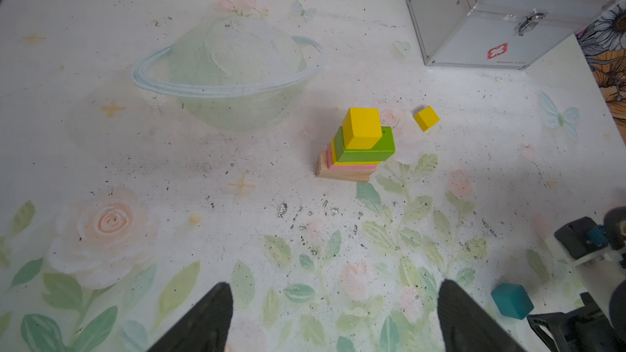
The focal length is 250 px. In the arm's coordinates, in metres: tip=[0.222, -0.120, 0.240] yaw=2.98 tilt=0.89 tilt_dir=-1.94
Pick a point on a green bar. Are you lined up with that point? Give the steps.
Green bar: pixel (367, 155)
Going straight down, the gripper lands at: (288, 278)
Gap right in the picture ≈ 0.071 m
Gap up in the picture ≈ 0.118 m
Picture right, in the arm's axes = (cos(yaw), sin(yaw)) = (cos(2.98), sin(2.98)) = (-0.987, 0.161)
Picture up, in the arm's axes = (-sin(yaw), cos(yaw)) = (-0.161, -0.987)
Move = gap right · picture right + gap up · picture up = 0.071 · (-0.987, 0.161) + 0.118 · (-0.161, -0.987) = (-0.089, -0.105) m
Goal = tip + move = (0.222, -0.120) + (-0.089, -0.105) = (0.133, -0.225) m
Distance to move = √((-0.089)² + (-0.105)²) = 0.138 m
Lined up (within 0.02 m)? 0.138 ≥ 0.02, so no
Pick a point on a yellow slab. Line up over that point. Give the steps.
Yellow slab: pixel (332, 151)
Going straight down, the gripper lands at: (288, 278)
Gap right in the picture ≈ 0.039 m
Gap up in the picture ≈ 0.130 m
Picture right, in the arm's axes = (cos(yaw), sin(yaw)) = (cos(2.98), sin(2.98)) = (-0.987, 0.161)
Picture up, in the arm's axes = (-sin(yaw), cos(yaw)) = (-0.161, -0.987)
Move = gap right · picture right + gap up · picture up = 0.039 · (-0.987, 0.161) + 0.130 · (-0.161, -0.987) = (-0.059, -0.122) m
Goal = tip + move = (0.222, -0.120) + (-0.059, -0.122) = (0.163, -0.242) m
Distance to move = √((-0.059)² + (-0.122)²) = 0.136 m
Lined up to begin with (within 0.02 m)? 0.136 ≥ 0.02, so no
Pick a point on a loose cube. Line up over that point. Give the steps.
Loose cube: pixel (426, 118)
Going straight down, the gripper lands at: (288, 278)
Gap right in the picture ≈ 0.211 m
Gap up in the picture ≈ 0.224 m
Picture right, in the arm's axes = (cos(yaw), sin(yaw)) = (cos(2.98), sin(2.98)) = (-0.987, 0.161)
Picture up, in the arm's axes = (-sin(yaw), cos(yaw)) = (-0.161, -0.987)
Move = gap right · picture right + gap up · picture up = 0.211 · (-0.987, 0.161) + 0.224 · (-0.161, -0.987) = (-0.244, -0.187) m
Goal = tip + move = (0.222, -0.120) + (-0.244, -0.187) = (-0.022, -0.307) m
Distance to move = √((-0.244)² + (-0.187)²) = 0.307 m
Lined up to begin with (within 0.02 m)? 0.307 ≥ 0.02, so no
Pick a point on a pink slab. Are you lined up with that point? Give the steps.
Pink slab: pixel (350, 167)
Going straight down, the gripper lands at: (288, 278)
Gap right in the picture ≈ 0.064 m
Gap up in the picture ≈ 0.118 m
Picture right, in the arm's axes = (cos(yaw), sin(yaw)) = (cos(2.98), sin(2.98)) = (-0.987, 0.161)
Picture up, in the arm's axes = (-sin(yaw), cos(yaw)) = (-0.161, -0.987)
Move = gap right · picture right + gap up · picture up = 0.064 · (-0.987, 0.161) + 0.118 · (-0.161, -0.987) = (-0.082, -0.106) m
Goal = tip + move = (0.222, -0.120) + (-0.082, -0.106) = (0.140, -0.226) m
Distance to move = √((-0.082)² + (-0.106)²) = 0.134 m
Lined up (within 0.02 m)? 0.134 ≥ 0.02, so no
